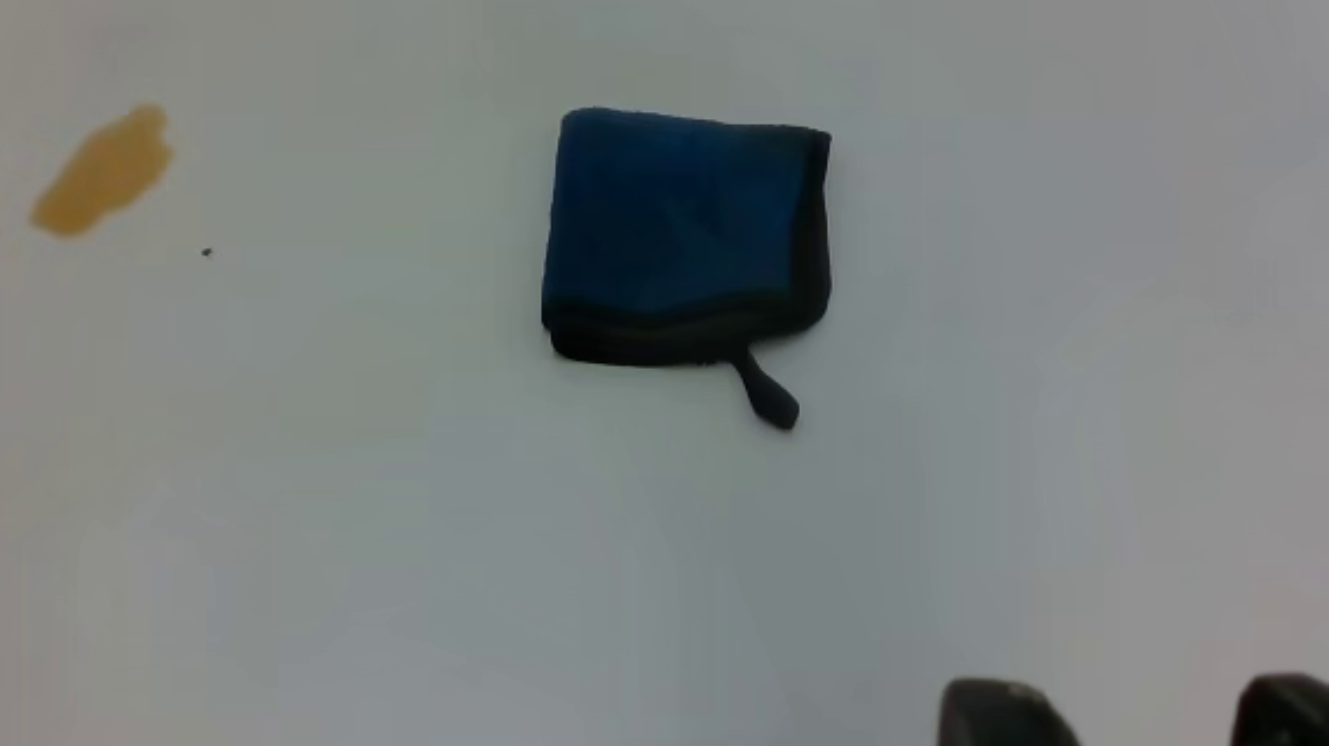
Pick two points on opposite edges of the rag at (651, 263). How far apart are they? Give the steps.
True size ≈ 11.6 cm
Opposite edges: (547, 252), (831, 283)
Size in the image = sqrt((831 - 547)^2 + (283 - 252)^2) = 286 px
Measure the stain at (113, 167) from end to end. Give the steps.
True size ≈ 7.3 cm
Opposite edges: (35, 226), (168, 126)
Size in the image = sqrt((168 - 35)^2 + (226 - 126)^2) = 166 px
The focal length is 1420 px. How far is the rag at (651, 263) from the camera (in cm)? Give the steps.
Depth = focal length * true size / size in the image = 1420 * 11.6 / 286 = 57.6 cm
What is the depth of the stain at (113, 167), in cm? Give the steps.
Depth = focal length * true size / size in the image = 1420 * 7.3 / 166 = 62.4 cm
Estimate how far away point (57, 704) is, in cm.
50.1
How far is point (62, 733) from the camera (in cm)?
49.6
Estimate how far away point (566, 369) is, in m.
0.568
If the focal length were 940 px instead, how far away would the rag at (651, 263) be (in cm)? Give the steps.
Depth = focal length * true size / size in the image = 940 * 11.6 / 286 = 38.1 cm
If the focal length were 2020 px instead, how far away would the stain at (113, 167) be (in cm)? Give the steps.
Depth = focal length * true size / size in the image = 2020 * 7.3 / 166 = 88.8 cm
